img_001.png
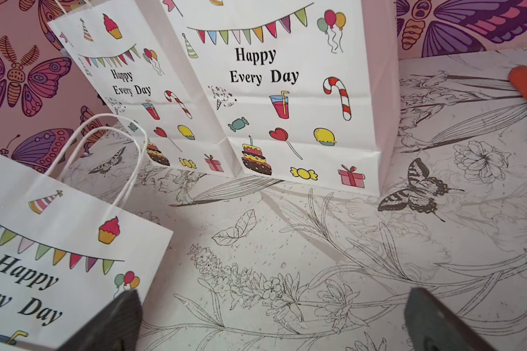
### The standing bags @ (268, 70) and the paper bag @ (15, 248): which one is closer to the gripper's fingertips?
the standing bags

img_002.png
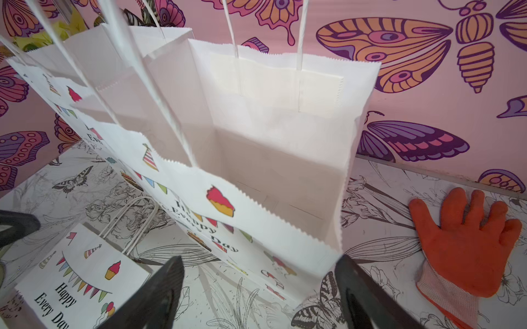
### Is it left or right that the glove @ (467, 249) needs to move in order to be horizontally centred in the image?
left

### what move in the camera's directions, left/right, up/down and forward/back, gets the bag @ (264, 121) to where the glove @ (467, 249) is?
right 0.316 metres, down 0.174 metres, forward 0.054 metres

